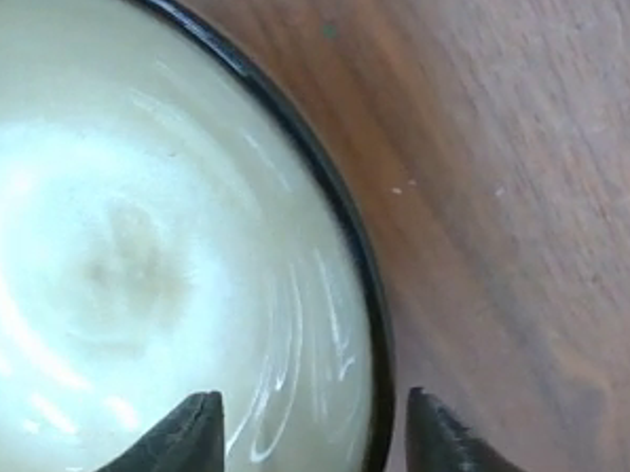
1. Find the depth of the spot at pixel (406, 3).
About 0.172 m.
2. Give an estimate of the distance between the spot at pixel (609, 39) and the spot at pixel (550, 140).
Looks like 0.023 m.
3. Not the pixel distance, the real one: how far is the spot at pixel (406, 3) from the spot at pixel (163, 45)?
It's about 0.059 m.
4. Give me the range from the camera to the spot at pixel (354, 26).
Somewhere near 0.174 m.
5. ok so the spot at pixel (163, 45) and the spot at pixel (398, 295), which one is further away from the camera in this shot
That would be the spot at pixel (398, 295).
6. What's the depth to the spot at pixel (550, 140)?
Estimated at 0.177 m.
